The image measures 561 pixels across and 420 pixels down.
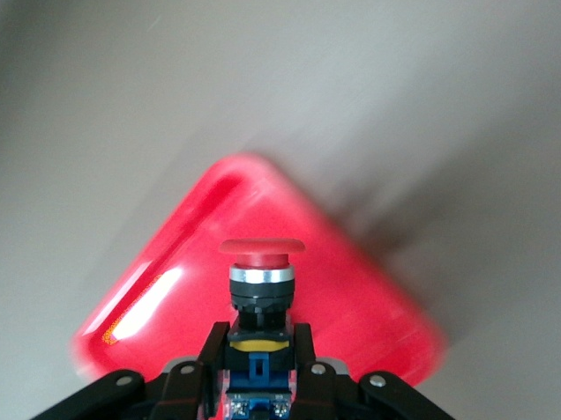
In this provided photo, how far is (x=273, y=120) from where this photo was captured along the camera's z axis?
0.972ft

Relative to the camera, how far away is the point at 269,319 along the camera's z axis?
14.0 cm

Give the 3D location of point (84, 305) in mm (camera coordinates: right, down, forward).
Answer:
(-233, 113, 403)

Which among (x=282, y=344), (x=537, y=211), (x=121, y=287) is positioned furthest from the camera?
(x=121, y=287)

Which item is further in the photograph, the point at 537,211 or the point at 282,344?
the point at 537,211

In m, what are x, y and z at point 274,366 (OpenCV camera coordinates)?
(-0.002, 0.060, 0.129)

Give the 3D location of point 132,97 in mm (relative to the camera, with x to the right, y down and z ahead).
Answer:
(-138, -105, 319)

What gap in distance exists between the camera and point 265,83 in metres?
0.290

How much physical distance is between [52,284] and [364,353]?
1.209 ft

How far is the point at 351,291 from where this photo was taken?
293 mm

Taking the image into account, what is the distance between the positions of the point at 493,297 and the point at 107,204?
1.250 feet

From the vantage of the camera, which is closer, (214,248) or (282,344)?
(282,344)

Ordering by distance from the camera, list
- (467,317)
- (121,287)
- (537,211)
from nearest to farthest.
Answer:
(537,211) < (467,317) < (121,287)

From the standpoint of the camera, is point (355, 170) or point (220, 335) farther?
point (355, 170)

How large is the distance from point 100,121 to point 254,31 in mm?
175

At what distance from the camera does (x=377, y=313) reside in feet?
0.958

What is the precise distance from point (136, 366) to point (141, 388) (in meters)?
0.333

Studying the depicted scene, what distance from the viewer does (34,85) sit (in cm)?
34.1

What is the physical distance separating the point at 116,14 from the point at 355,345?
36.2 centimetres

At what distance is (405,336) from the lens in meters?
0.291

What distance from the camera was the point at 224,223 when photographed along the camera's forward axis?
0.309 meters

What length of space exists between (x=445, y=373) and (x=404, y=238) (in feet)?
0.429

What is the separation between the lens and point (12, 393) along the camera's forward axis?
1.551 ft
